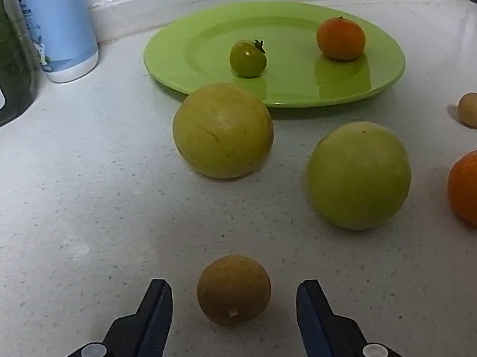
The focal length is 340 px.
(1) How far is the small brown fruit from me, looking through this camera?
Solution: 12 centimeters
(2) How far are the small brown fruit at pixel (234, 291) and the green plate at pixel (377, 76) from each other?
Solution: 19 centimeters
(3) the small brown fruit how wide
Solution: 3 centimeters
